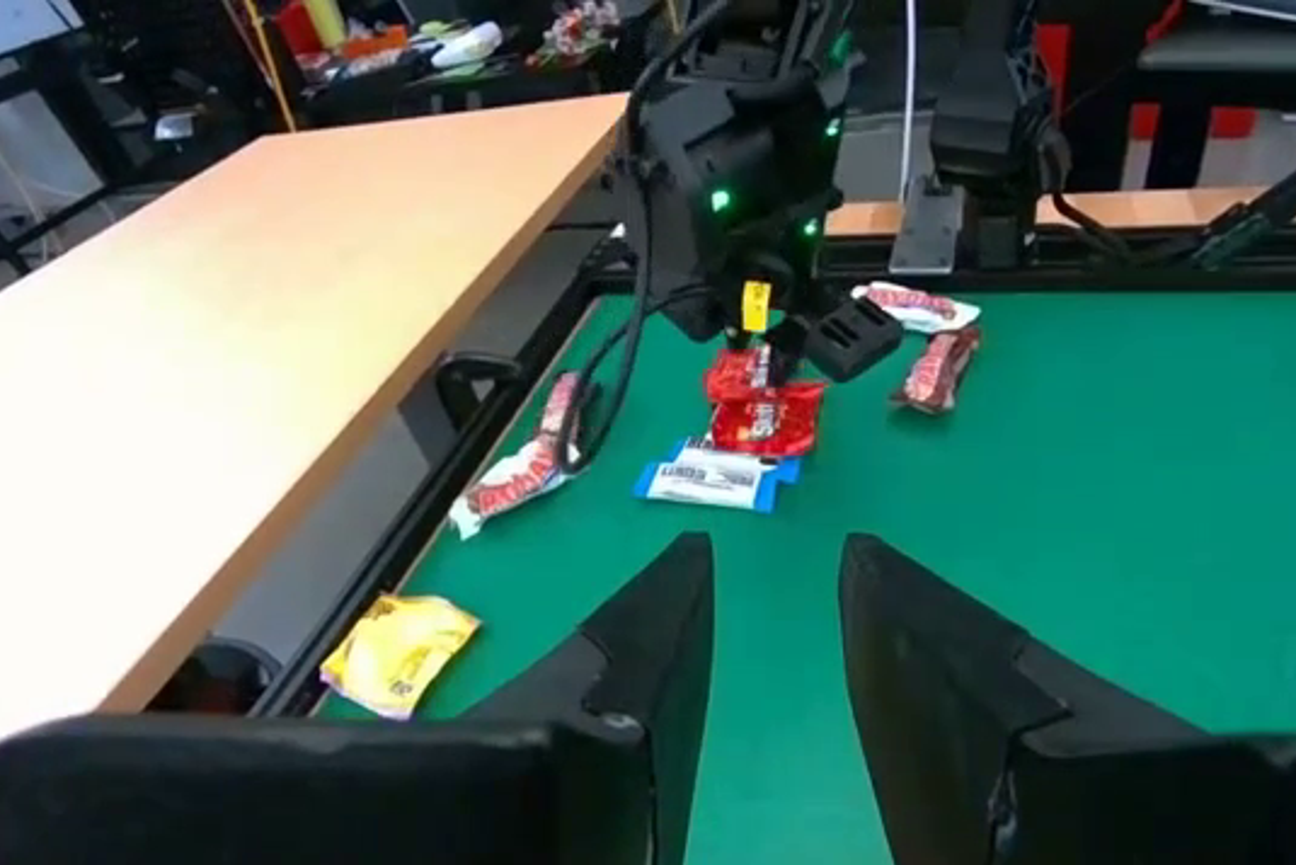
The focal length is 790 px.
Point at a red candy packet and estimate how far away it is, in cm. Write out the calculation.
Position in the image: (766, 425)
Opposite edges: (713, 420), (815, 420)
Span in the image = 815 − 713 = 102 px
Physical span ≈ 7.1 cm
Depth = focal length × physical span ÷ span in the image = 790 × 7.1 ÷ 102 = 55.0 cm
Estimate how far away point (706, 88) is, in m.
0.360
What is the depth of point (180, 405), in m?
0.713
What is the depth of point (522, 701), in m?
0.063
